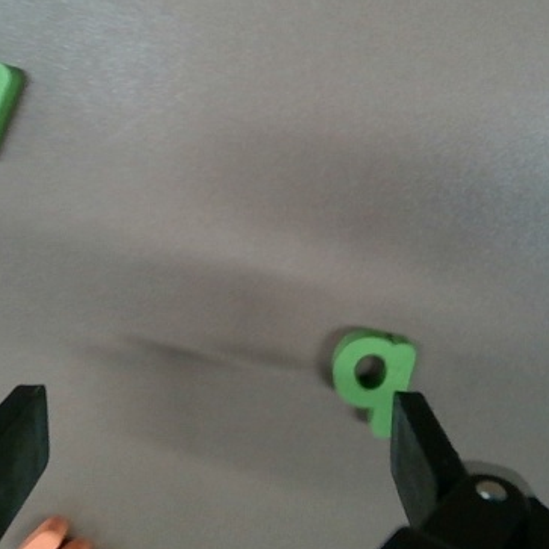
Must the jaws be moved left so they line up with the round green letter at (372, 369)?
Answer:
no
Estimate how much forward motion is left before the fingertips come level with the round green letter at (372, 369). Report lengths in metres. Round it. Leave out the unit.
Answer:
0.03
